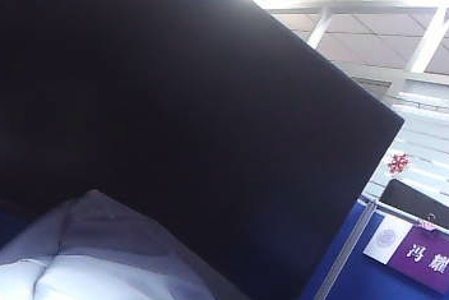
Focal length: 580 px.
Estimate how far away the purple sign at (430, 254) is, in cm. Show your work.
Real size ≈ 8.5 cm
Opposite edges: (418, 279), (441, 234)
Size in the image = √((441 - 418)² + (279 - 234)²) = 51 px
Distance = focal length · real size / size in the image = 580 · 8.5 / 51 = 96.7 cm
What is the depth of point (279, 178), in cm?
77.5
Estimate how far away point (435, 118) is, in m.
3.001
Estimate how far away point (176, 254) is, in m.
0.624
